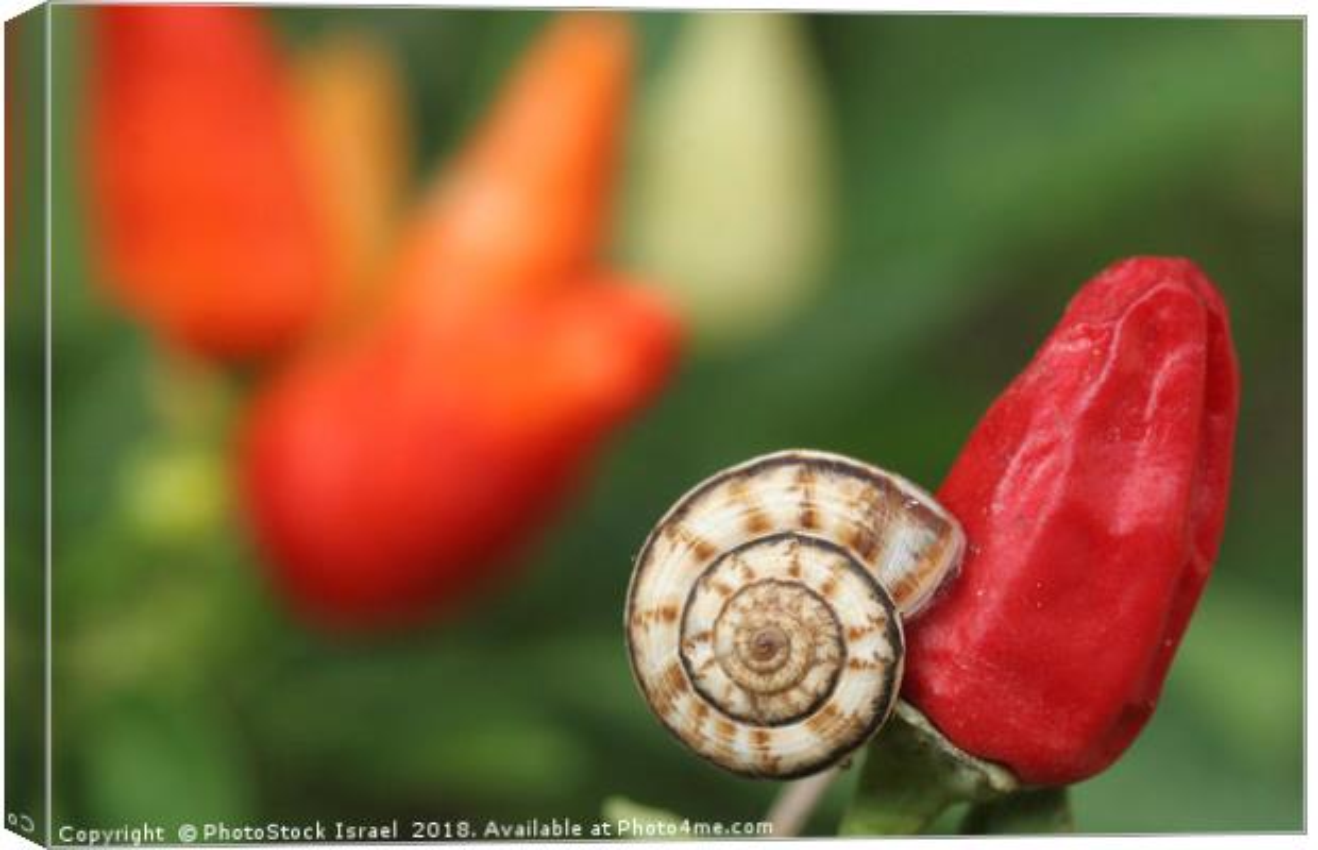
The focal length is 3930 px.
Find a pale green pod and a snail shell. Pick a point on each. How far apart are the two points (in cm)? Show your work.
Pale green pod: pixel (732, 175), depth ≈ 20.1 cm
Snail shell: pixel (783, 608), depth ≈ 15.5 cm
Gap across the image ≈ 2.0 cm
Depth gap = 20.1 − 15.5 = 4.6 cm
Straight-line distance = √(gap across the image² + depth gap²) = √(2.0² + 4.6²) = 5.0 cm
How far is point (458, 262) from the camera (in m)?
0.195
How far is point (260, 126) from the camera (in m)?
0.192
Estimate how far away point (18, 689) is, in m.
0.191
